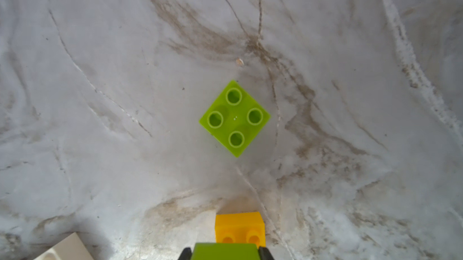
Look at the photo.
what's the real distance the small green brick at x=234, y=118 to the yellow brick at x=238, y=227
about 62 mm
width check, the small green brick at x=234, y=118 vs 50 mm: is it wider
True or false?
false
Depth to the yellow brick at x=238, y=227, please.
about 117 mm
